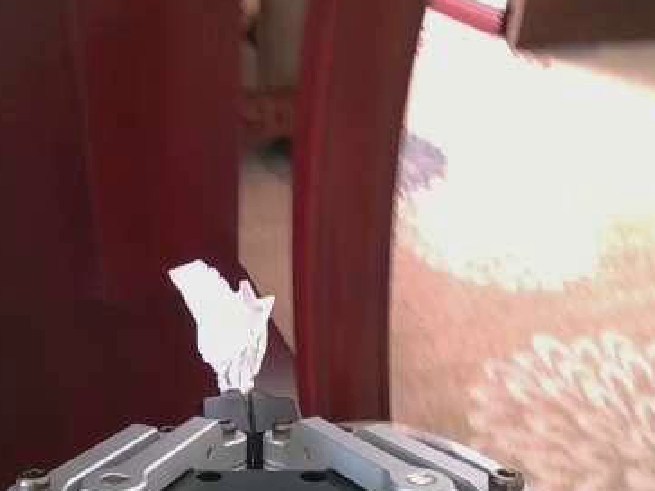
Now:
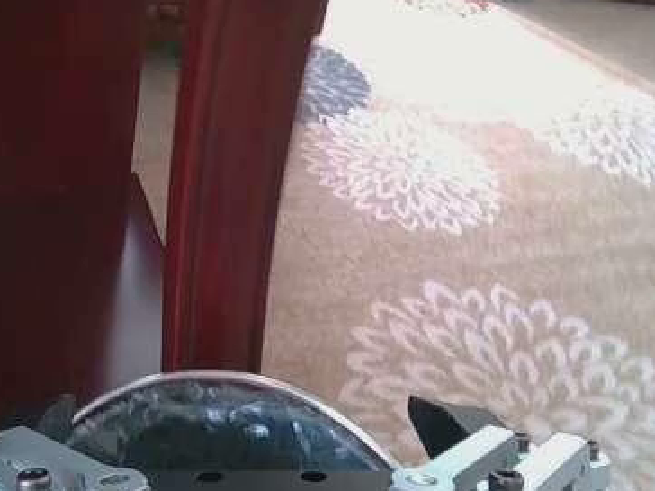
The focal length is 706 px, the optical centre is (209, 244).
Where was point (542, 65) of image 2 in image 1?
[618, 114]
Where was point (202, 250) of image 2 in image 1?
[328, 325]
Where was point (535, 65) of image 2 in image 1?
[610, 115]
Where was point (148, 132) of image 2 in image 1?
[246, 228]
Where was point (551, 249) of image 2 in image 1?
out of view
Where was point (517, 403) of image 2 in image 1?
[650, 448]
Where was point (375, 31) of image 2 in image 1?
[444, 106]
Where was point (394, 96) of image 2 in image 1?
[474, 164]
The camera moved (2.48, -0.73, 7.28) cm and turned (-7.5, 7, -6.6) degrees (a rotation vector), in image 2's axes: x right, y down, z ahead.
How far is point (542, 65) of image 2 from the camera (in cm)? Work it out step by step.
Match in image 1: (618, 114)
Lens distortion: small
Without the rotation = (618, 114) rotated by (7.5, -7, 6.6) degrees = (536, 69)
Disparity in x = 536 - 542 = -6 px, too small to triangulate
Depth by eye ≈ 150.8 cm
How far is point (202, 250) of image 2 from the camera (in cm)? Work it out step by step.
Match in image 1: (328, 325)
Lens distortion: small
Without the rotation = (328, 325) rotated by (7.5, -7, 6.6) degrees = (236, 240)
Disparity in x = 236 - 202 = 34 px
Pixels from centre = 236 - 209 = 27 px
Depth = (focal length * move right - pixels from centre * move ahead) / disparity = (706 * 2.48 - 27 * 7.28) / 34 = (1750.88 - 196.56) / 34 = 1554.32 / 34 = 45.7 cm
